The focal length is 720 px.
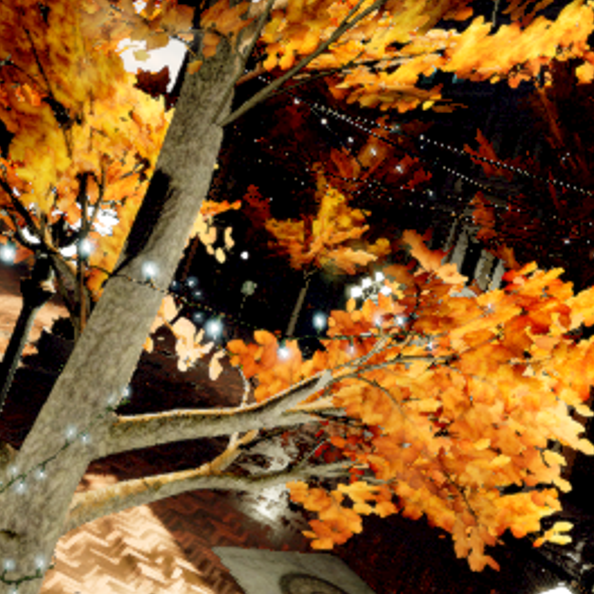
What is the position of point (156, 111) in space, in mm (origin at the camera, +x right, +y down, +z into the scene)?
(-878, -1167, 4322)

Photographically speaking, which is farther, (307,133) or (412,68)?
(307,133)

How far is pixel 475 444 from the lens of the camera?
10.8ft

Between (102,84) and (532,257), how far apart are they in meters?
13.5

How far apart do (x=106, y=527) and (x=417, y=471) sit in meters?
6.45

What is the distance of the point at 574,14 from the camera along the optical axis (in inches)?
150

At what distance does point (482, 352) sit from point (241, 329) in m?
24.4

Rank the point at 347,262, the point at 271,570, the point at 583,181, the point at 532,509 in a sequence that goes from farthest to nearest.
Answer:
the point at 347,262 → the point at 583,181 → the point at 271,570 → the point at 532,509

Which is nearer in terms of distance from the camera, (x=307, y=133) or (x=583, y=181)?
(x=583, y=181)

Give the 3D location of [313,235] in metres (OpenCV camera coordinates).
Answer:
(0.47, -1.93, 21.08)

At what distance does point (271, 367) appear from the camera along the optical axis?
12.9 ft

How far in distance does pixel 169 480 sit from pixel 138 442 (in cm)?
43

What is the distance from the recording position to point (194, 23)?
124 inches

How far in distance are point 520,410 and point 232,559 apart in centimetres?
647

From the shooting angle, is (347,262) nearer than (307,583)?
No

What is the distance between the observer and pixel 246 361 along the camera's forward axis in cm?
409

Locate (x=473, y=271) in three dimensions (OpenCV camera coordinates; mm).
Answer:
(5312, -939, 22184)

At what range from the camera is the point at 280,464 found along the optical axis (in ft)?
44.9

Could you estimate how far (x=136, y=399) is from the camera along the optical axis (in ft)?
46.7

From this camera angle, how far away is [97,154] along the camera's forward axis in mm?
3794

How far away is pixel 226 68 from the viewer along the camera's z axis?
315 cm

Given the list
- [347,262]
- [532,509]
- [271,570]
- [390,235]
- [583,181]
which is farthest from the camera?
[390,235]

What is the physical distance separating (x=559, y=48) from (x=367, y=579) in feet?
31.4
